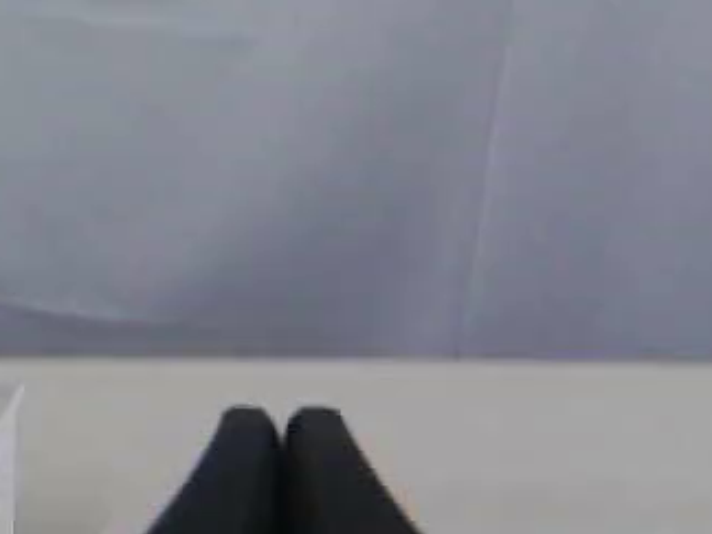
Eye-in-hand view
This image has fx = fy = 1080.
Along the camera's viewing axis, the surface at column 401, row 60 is 30.9 inches out.
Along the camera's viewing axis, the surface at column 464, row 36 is 30.8 inches out.
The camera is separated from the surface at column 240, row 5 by 30.1 inches.
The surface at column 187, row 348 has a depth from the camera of 33.9 inches.
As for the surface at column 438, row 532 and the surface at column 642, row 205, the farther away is the surface at column 642, row 205.
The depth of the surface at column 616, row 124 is 31.8 inches.
